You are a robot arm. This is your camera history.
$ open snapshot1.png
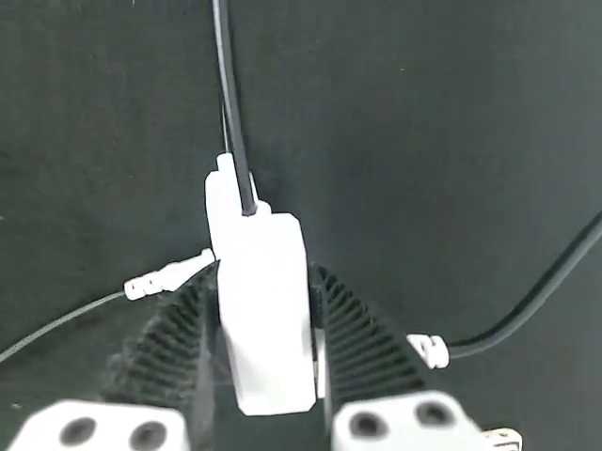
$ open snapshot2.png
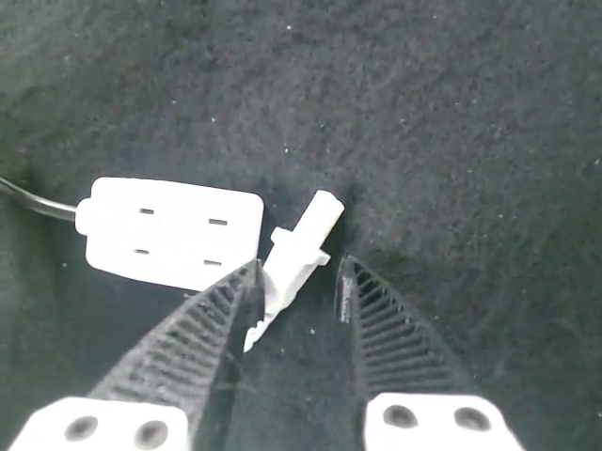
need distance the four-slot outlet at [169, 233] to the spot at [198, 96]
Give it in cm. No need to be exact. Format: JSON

{"result_cm": 5}

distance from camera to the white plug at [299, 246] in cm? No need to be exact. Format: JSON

{"result_cm": 12}

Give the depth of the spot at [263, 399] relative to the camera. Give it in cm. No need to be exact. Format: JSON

{"result_cm": 14}

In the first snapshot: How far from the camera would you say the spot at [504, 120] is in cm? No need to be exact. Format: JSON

{"result_cm": 24}

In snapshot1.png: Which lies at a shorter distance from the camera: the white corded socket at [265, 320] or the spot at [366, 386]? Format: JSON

{"result": "spot at [366, 386]"}

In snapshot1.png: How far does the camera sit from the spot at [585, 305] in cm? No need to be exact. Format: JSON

{"result_cm": 26}

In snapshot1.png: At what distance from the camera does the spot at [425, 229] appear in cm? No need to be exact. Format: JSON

{"result_cm": 23}

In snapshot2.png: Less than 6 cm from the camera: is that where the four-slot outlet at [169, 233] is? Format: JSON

{"result": false}

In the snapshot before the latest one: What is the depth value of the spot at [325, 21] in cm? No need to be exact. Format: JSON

{"result_cm": 21}

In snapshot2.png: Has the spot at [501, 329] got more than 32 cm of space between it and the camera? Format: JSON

{"result": false}

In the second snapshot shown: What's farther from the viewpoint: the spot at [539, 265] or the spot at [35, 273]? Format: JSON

{"result": "spot at [35, 273]"}

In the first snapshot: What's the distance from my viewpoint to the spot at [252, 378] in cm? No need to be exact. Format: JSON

{"result_cm": 12}

